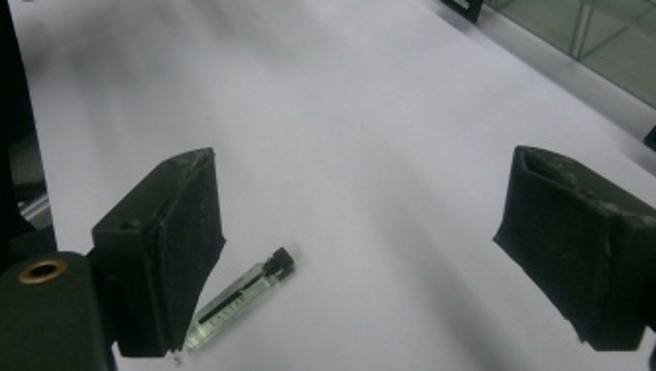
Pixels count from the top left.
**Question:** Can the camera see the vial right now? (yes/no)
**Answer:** Yes

